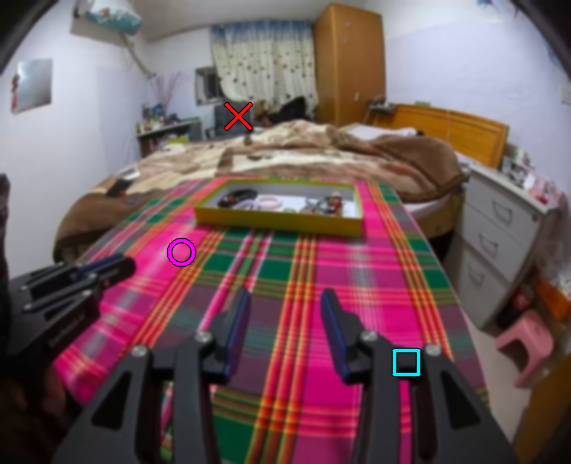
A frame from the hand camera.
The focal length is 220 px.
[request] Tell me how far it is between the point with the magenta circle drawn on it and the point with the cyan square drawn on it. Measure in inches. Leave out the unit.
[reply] 12.2
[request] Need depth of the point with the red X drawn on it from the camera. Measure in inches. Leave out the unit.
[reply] 92.3
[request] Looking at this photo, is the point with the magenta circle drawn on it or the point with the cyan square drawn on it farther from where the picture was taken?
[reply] point with the magenta circle drawn on it
